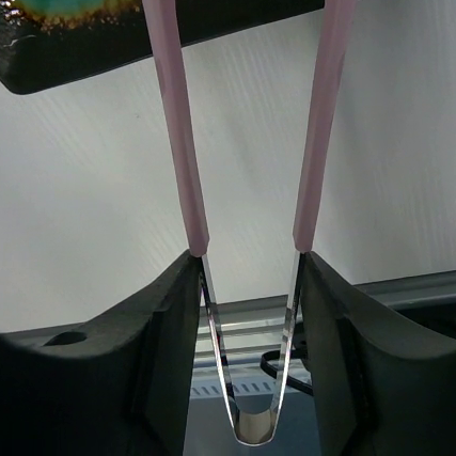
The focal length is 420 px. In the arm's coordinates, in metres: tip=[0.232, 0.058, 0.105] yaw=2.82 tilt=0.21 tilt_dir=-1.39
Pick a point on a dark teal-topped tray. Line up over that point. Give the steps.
Dark teal-topped tray: at (50, 20)
Going straight down, the gripper lands at: (270, 124)
Offset right in the image ≈ -0.094 m
Offset up in the image ≈ 0.058 m
Image right, in the arm's axes = (cos(yaw), sin(yaw)) = (cos(2.82), sin(2.82)) = (-0.949, 0.316)
Image up, in the arm's axes = (-sin(yaw), cos(yaw)) = (-0.316, -0.949)
Move = offset right * image right + offset up * image up = -0.094 * (-0.949, 0.316) + 0.058 * (-0.316, -0.949) = (0.071, -0.085) m
Goal = tip + move = (0.232, 0.058) + (0.071, -0.085) = (0.303, -0.027) m
Distance to move = sqrt(0.071^2 + (-0.085)^2) = 0.111 m
Lined up to begin with (within 0.02 m)? 0.111 >= 0.02, so no
